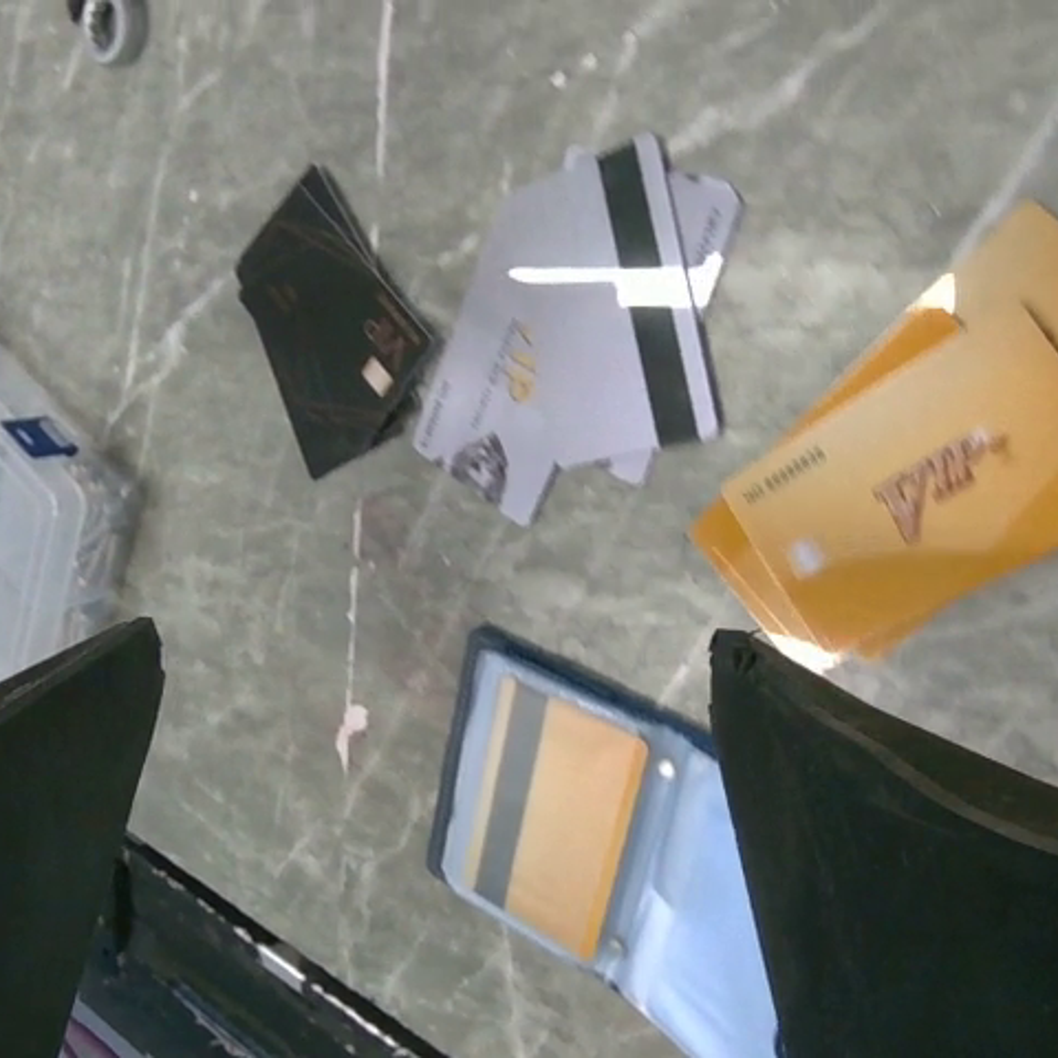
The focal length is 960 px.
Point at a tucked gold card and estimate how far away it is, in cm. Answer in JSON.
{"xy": [560, 781], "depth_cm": 31.0}
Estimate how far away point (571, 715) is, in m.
0.303
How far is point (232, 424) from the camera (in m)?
0.396
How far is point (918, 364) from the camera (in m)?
0.233
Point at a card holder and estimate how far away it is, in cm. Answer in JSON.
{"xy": [580, 843], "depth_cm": 31.0}
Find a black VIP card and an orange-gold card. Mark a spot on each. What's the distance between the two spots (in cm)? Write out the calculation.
Black VIP card: pixel (347, 336), depth ~ 34.2 cm
Orange-gold card: pixel (970, 468), depth ~ 22.9 cm
Gap across the image ~ 17.3 cm
Depth gap = 34.2 - 22.9 = 11.3 cm
Straight-line distance = sqrt(gap across the image**2 + depth gap**2) = sqrt(17.3**2 + 11.3**2) = 20.7 cm
